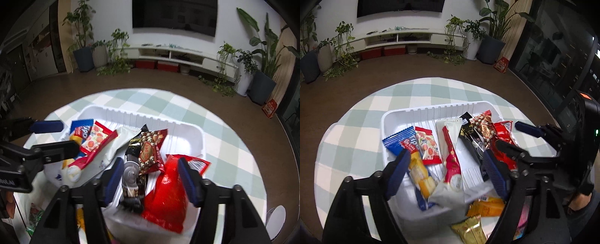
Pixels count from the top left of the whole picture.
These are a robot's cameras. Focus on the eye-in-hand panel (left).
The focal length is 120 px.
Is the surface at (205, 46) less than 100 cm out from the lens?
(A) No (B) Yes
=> (A) No
